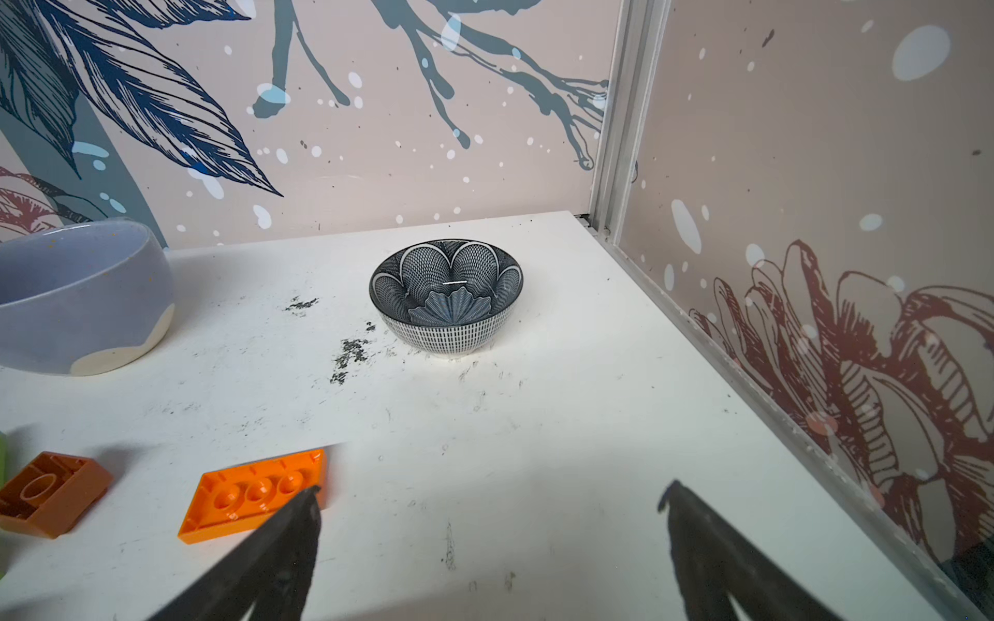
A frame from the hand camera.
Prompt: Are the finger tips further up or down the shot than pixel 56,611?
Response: up

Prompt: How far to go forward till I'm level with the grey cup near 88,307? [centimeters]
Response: 14.7

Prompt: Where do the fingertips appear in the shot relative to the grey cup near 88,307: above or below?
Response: below

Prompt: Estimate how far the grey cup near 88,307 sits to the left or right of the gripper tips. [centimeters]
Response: left 26.7

